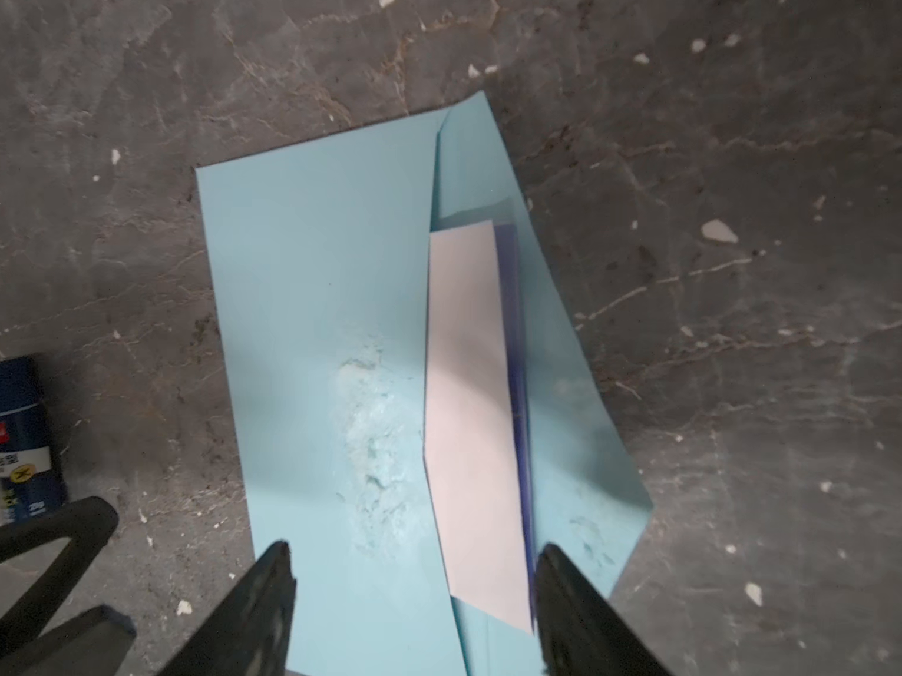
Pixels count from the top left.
Q1. Would the left-right distance between the letter and the envelope start shrinking if the letter rolled toward the left of the picture?
A1. yes

Q2. Suppose the envelope got nudged directly toward the letter. Would it move to the right or left in the image?
A2. right

